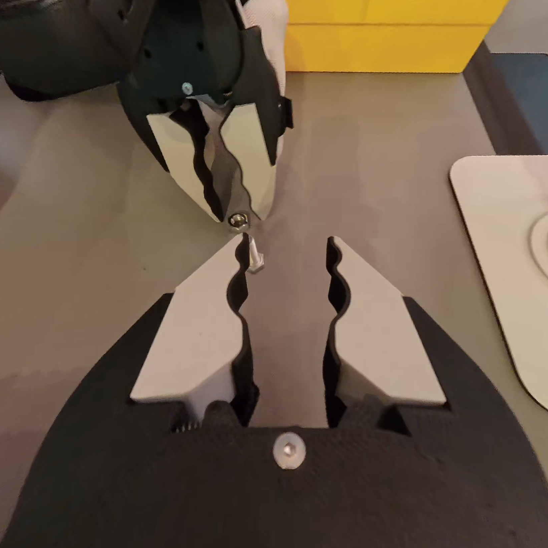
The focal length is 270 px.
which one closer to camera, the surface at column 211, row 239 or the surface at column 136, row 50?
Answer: The surface at column 136, row 50, I think.
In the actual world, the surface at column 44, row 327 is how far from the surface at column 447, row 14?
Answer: Roughly 463 millimeters in a straight line.
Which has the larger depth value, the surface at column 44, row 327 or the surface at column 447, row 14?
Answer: Probably the surface at column 447, row 14.
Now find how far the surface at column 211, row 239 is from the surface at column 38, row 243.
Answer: Close to 149 millimeters.
